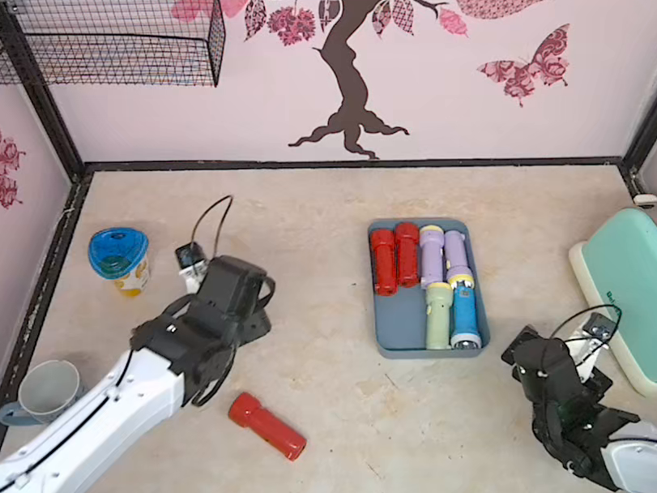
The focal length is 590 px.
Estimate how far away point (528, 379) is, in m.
0.705
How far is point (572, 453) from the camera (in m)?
0.653
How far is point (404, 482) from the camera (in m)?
0.835
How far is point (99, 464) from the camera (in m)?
0.486
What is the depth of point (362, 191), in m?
1.205
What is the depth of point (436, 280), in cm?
101.2
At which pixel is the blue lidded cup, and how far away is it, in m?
(121, 255), 0.966 m
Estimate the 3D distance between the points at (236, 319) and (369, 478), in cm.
36.2
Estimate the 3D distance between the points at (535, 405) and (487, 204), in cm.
53.0
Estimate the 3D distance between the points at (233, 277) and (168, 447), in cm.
40.2
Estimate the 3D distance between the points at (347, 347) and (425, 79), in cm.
53.9
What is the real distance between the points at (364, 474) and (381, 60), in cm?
72.3
